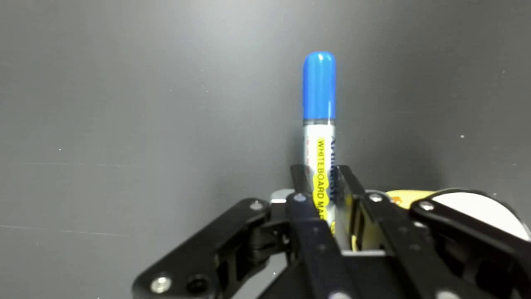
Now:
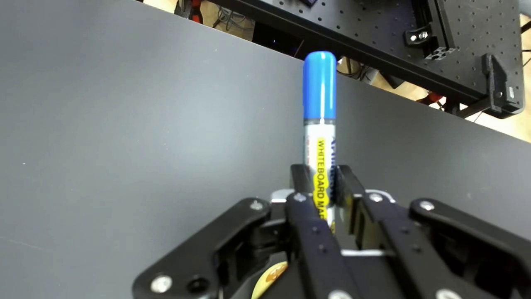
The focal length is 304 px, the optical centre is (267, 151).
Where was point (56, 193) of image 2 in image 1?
[104, 174]
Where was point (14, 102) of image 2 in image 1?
[22, 83]
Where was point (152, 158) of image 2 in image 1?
[192, 107]
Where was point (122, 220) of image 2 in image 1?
[183, 187]
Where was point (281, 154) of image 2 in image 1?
[348, 60]
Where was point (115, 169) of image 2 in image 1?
[156, 131]
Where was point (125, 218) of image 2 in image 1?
[185, 184]
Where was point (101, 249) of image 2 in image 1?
[171, 222]
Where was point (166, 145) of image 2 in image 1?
[204, 87]
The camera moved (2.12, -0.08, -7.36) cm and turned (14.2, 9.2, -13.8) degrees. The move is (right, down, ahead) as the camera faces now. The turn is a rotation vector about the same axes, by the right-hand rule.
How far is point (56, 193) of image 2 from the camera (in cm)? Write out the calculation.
In image 1: (104, 174)
Lens distortion: small
Corrected for the turn = (104, 174) rotated by (-14.2, -9.2, 13.8) degrees = (16, 206)
Disparity in x = 16 - 56 = -40 px
Pixels from centre = 16 - 267 = -251 px
Depth = (focal length * move right - pixels from centre * move ahead) / disparity = (304 * 2.12 - (-251) * (-7.36)) / (-40) = (644.48 - 1847.36) / (-40) = -1202.88 / (-40) = 30.1 cm
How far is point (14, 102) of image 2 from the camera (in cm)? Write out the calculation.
In image 1: (22, 83)
Lens distortion: small
Corrected for the turn = (22, 83) rotated by (-14.2, -9.2, 13.8) degrees = (-36, 87)
Disparity in x = -36 - 14 = -50 px
Pixels from centre = -36 - 267 = -303 px
Depth = (focal length * move right - pixels from centre * move ahead) / disparity = (304 * 2.12 - (-303) * (-7.36)) / (-50) = (644.48 - 2230.08) / (-50) = -1585.6 / (-50) = 31.7 cm
